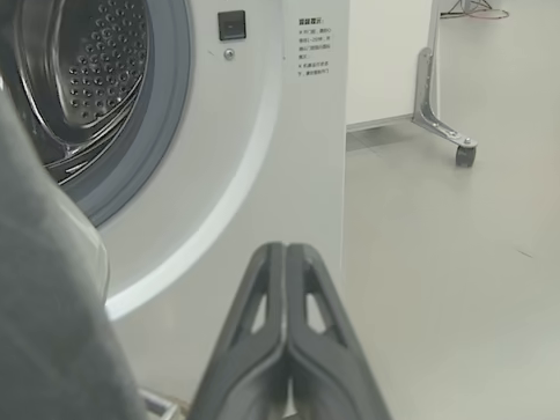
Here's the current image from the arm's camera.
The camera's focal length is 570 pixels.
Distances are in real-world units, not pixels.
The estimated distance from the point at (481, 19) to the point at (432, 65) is 143.1 cm.
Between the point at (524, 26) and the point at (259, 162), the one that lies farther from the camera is the point at (524, 26).
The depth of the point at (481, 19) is 252.6 cm.
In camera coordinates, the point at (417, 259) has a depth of 95.2 cm.
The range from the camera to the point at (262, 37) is 43.7 cm.
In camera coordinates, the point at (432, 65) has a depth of 131.0 cm.
